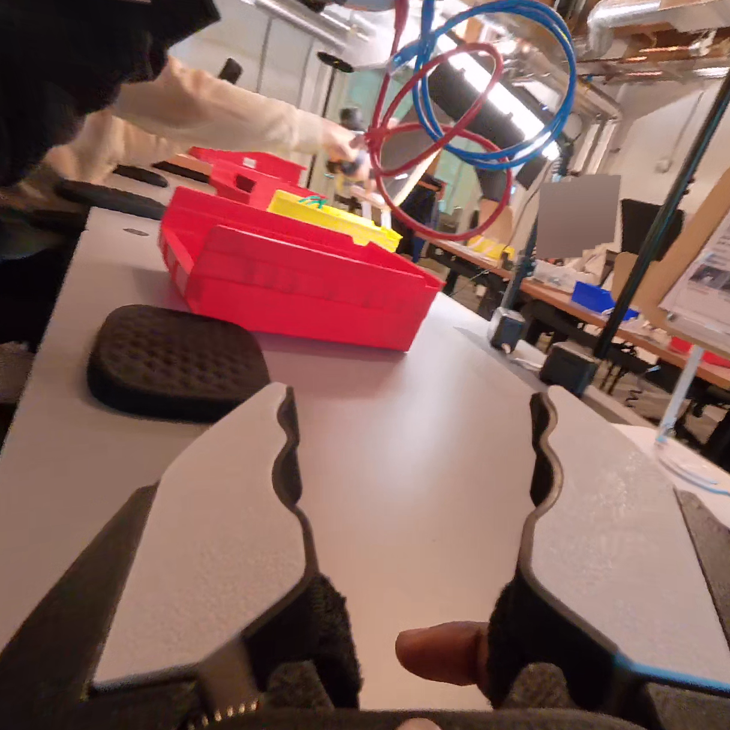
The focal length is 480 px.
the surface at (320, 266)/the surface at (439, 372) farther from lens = The surface at (439, 372).
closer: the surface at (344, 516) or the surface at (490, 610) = The surface at (490, 610).
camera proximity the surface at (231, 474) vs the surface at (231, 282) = The surface at (231, 474).
